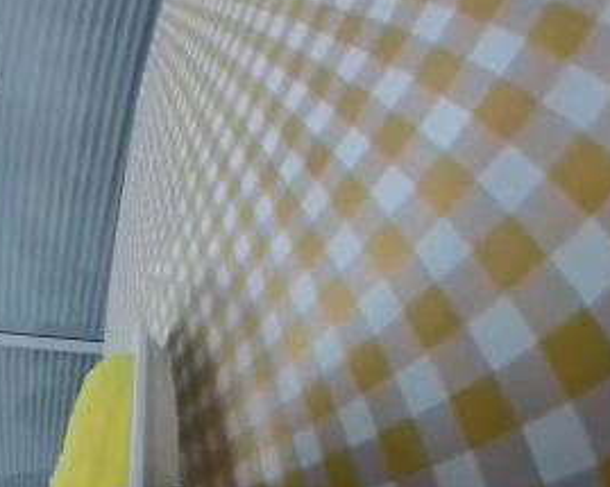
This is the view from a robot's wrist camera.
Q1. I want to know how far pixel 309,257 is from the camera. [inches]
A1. 4.5 inches.

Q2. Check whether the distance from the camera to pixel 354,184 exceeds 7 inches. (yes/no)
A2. No.

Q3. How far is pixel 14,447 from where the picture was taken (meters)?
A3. 0.556 meters.

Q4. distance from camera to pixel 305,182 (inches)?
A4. 4.8 inches.

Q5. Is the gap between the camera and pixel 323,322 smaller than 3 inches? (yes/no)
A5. No.

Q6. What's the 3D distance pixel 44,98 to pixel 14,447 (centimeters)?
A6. 86.1 centimeters.

